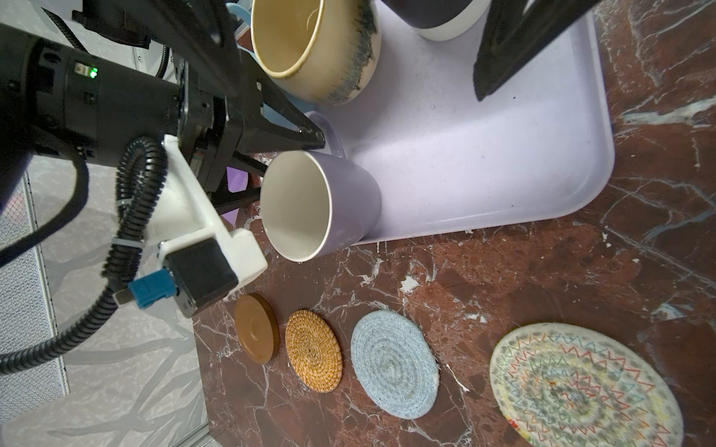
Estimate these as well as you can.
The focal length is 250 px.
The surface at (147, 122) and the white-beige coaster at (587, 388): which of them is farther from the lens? white-beige coaster at (587, 388)
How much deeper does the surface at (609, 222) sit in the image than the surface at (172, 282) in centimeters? 4.3
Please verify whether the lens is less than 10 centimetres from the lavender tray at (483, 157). no
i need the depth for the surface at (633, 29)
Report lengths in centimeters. 15.1
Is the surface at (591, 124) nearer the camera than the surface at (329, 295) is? yes
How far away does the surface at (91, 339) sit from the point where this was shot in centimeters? 50.7
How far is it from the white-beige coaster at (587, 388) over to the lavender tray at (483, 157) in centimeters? 17.2
